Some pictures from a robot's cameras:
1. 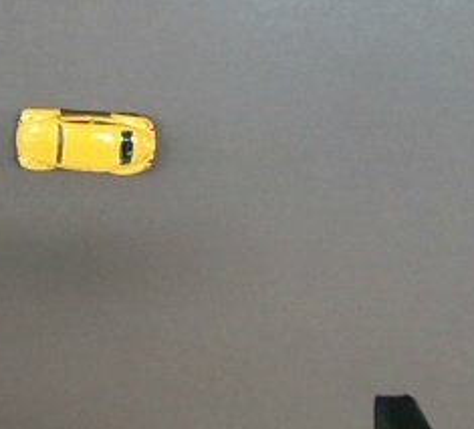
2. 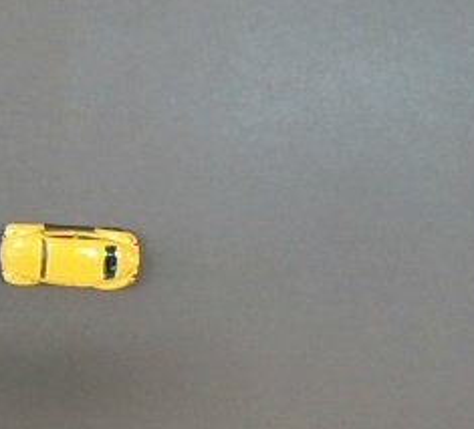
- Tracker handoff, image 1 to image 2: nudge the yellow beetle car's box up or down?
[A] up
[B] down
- B
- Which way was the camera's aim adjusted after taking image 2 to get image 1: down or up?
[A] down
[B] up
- A
